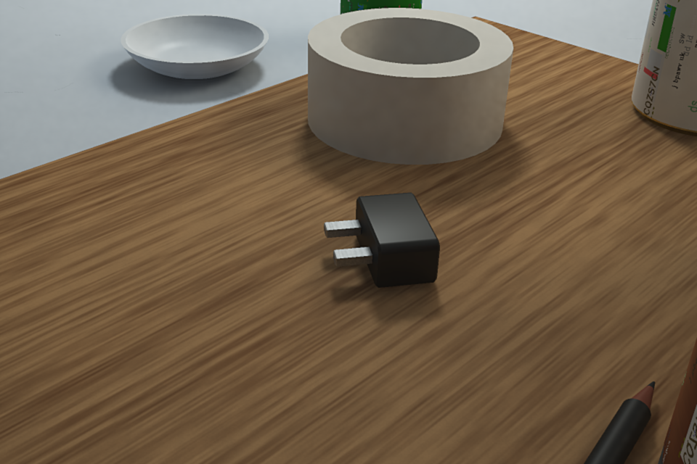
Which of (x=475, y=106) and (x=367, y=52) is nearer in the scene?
(x=475, y=106)

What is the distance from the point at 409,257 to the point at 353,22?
0.197 metres

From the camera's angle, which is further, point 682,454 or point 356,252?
point 356,252

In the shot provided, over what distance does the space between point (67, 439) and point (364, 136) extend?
22.6cm

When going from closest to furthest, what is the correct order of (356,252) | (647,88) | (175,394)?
(175,394) → (356,252) → (647,88)

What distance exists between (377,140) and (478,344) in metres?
0.152

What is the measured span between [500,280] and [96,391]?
16.6cm

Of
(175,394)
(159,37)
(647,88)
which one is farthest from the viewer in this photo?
(159,37)

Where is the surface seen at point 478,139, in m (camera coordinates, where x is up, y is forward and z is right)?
(0.049, 0.447, 0.069)

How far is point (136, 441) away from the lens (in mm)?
271

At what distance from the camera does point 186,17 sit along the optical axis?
57.7 cm

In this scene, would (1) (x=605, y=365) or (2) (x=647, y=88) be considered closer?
(1) (x=605, y=365)

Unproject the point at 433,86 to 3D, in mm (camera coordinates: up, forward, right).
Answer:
(72, 418, 42)

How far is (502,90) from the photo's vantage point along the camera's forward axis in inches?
17.66

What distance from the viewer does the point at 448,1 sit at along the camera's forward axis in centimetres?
68.9

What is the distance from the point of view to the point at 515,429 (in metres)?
0.280

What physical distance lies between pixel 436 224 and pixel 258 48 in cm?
20.0

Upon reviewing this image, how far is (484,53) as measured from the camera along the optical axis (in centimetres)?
44.6

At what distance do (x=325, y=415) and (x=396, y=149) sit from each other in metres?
0.188

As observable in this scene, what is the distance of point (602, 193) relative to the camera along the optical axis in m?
0.419

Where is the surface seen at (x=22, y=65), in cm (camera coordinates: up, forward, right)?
(10.8, 54.7, -21.0)

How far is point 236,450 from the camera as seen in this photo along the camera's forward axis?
0.269m

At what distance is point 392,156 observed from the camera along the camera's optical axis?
438mm
